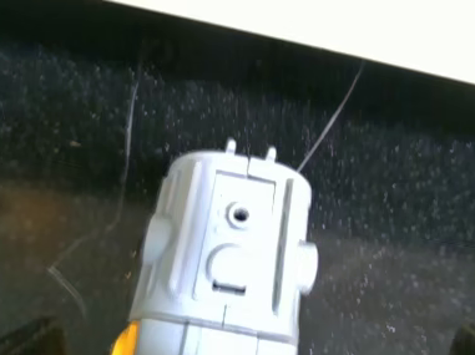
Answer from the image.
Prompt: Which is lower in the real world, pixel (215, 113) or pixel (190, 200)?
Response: pixel (215, 113)

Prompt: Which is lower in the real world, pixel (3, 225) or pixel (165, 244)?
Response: pixel (3, 225)

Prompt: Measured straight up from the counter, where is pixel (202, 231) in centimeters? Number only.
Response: 7

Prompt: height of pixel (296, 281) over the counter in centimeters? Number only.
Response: 7

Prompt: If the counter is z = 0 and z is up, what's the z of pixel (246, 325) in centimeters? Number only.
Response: 7

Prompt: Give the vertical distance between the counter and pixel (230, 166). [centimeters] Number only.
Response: 7

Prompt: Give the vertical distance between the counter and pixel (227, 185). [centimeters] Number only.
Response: 7

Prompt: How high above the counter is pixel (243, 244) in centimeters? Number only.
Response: 7

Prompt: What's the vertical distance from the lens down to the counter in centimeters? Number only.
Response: 17

